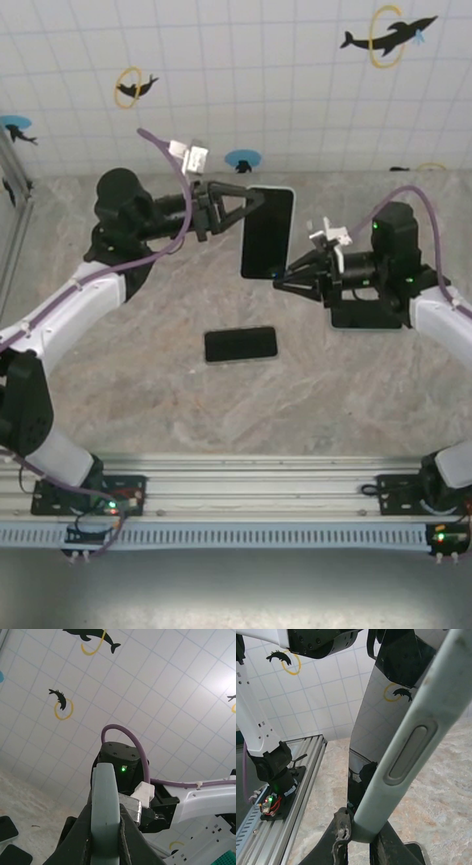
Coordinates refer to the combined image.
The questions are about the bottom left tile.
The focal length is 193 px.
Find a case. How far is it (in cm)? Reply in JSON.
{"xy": [105, 791], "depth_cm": 9.1}
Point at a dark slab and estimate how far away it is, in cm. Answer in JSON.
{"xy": [13, 856], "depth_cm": 43.9}
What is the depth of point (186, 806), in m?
0.318
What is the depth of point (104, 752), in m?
0.262
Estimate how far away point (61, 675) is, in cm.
66.1
